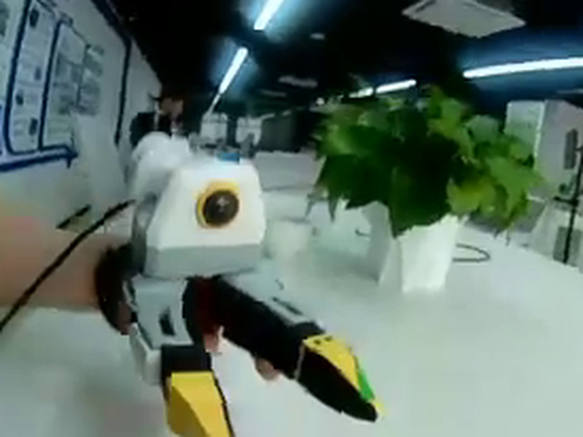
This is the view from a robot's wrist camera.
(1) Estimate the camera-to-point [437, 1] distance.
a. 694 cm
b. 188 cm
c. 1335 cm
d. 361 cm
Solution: d
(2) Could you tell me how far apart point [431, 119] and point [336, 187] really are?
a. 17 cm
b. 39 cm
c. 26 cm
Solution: a
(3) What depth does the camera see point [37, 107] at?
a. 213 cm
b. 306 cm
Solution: b
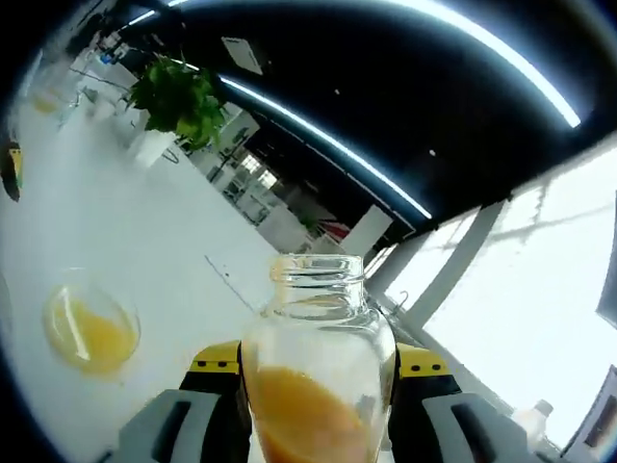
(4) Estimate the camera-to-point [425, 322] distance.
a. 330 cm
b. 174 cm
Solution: b
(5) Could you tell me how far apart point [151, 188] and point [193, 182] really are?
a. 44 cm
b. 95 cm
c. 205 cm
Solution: a
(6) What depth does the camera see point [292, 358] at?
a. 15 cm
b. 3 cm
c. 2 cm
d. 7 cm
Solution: d
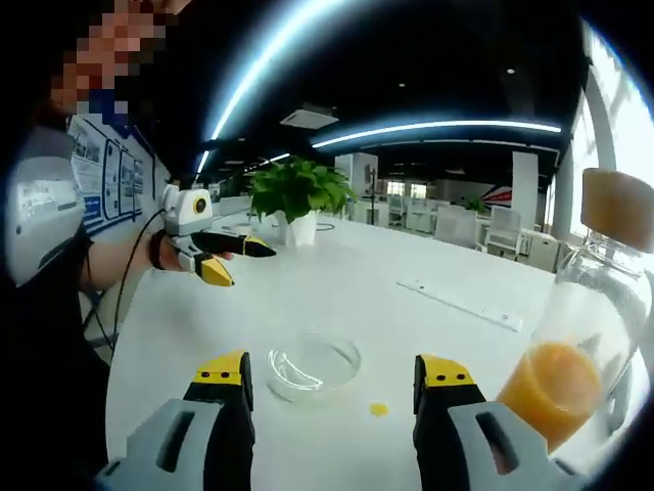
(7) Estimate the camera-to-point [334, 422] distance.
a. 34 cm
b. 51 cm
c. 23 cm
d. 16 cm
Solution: d
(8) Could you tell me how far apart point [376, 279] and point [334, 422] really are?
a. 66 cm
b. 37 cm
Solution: b
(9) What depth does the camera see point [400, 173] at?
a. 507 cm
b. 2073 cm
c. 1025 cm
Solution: a
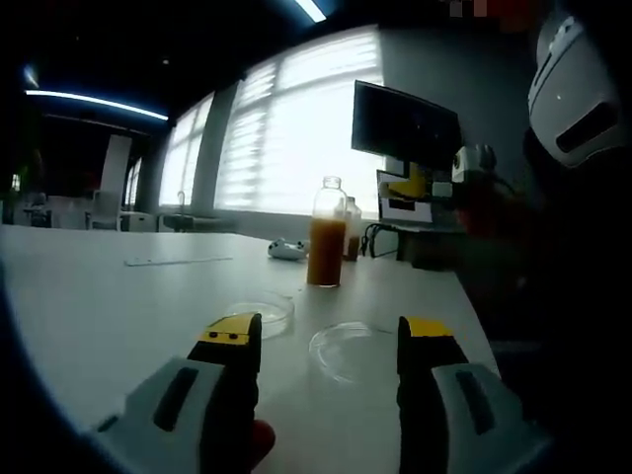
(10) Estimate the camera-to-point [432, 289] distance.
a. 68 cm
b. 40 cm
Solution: b
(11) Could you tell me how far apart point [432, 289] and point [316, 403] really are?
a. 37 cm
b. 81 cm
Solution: a
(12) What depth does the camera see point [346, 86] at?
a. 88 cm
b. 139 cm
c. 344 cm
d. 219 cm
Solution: b
